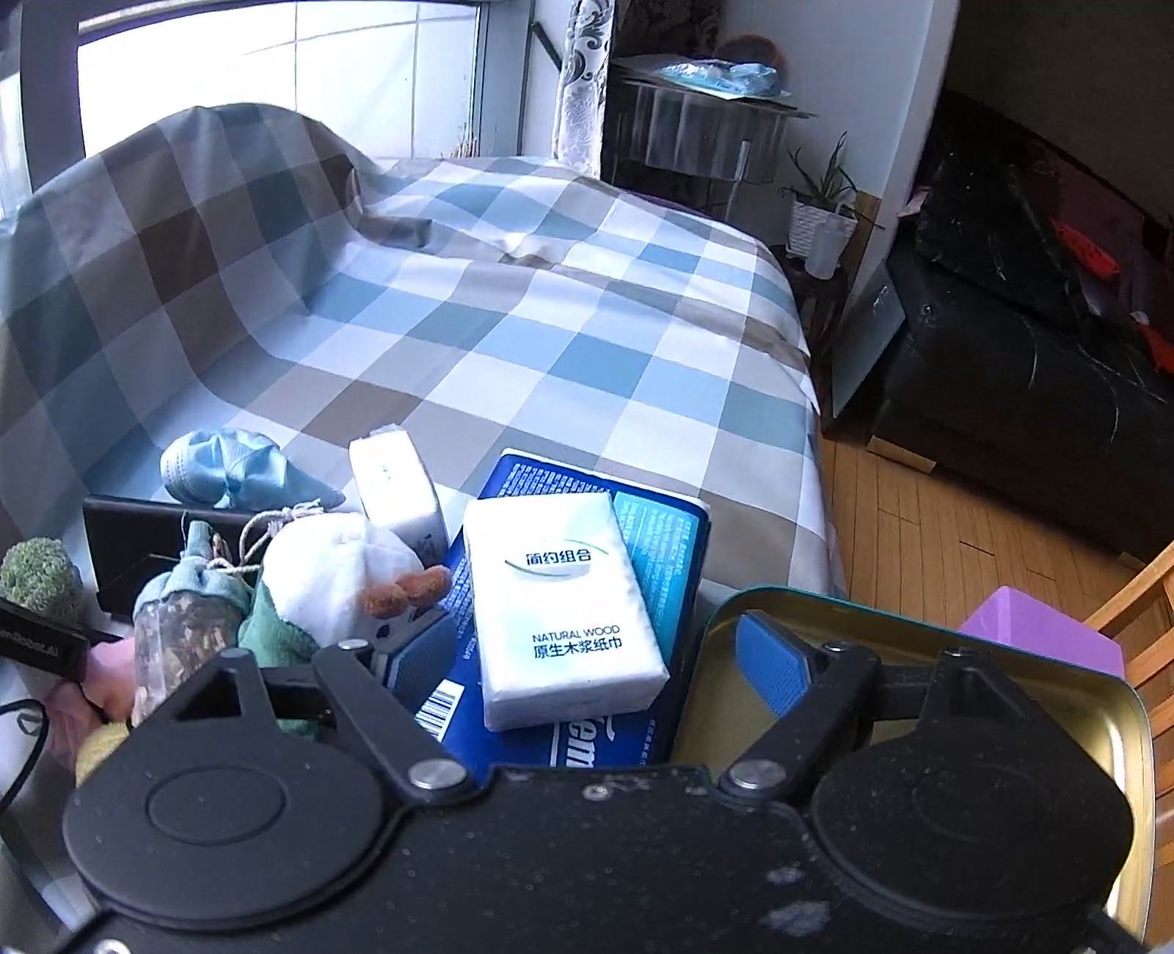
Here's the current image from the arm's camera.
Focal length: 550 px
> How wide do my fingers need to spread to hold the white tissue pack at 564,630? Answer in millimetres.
about 49 millimetres
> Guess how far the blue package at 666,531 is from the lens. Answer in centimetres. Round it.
about 22 centimetres
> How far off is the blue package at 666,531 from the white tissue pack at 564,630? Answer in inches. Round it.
about 3 inches
